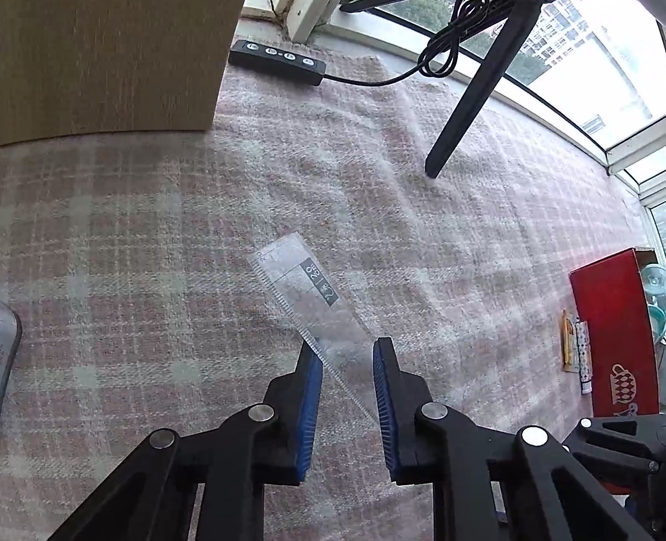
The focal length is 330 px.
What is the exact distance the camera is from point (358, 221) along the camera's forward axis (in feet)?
0.632

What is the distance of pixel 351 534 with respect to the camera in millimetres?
131

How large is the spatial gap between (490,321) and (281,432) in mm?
193

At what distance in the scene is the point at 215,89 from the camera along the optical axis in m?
0.145

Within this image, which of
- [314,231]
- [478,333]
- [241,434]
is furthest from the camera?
[478,333]

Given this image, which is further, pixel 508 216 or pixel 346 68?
pixel 508 216

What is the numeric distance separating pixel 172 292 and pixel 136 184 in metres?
0.059

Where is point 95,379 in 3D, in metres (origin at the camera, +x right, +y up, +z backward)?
(-0.101, -0.046, -0.108)

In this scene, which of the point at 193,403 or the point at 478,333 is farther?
the point at 478,333

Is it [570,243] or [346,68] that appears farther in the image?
[570,243]

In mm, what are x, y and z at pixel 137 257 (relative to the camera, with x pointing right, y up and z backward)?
(-89, 5, -132)

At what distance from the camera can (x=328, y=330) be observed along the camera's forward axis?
12.6cm

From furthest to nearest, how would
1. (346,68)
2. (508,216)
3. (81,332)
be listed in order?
(508,216)
(346,68)
(81,332)

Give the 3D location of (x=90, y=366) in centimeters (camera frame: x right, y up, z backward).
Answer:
(-10.3, -4.1, -10.8)

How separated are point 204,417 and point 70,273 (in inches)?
3.48

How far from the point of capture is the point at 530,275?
10.46 inches

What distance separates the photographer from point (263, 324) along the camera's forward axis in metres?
0.150

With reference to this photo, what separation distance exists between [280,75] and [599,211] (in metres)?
0.607

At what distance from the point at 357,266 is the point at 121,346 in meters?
0.128

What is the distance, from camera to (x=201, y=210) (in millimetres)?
152

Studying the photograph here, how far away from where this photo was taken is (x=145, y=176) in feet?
0.468

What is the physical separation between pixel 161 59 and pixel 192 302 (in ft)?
0.385

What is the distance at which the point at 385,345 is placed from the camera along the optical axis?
0.114 meters
